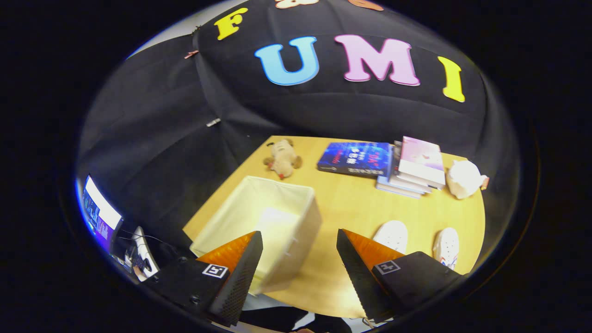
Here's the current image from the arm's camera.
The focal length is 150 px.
The distance from the camera to the round wooden table at (351, 208) is 0.43 metres.
Comparing the spot at pixel (231, 202) and the spot at pixel (334, 274), the smaller distance from the camera belongs to the spot at pixel (334, 274).
The spot at pixel (244, 164) is at a depth of 0.80 metres.
Between the spot at pixel (301, 239) and the spot at pixel (372, 172), the one that lies farther from the camera is the spot at pixel (372, 172).
The spot at pixel (212, 233) sits 0.30 metres from the camera.
From the lens, the spot at pixel (231, 255) is about 0.09 metres away.
Measured point to point, the round wooden table at (351, 208) and the spot at pixel (244, 164) are 0.61 metres apart.
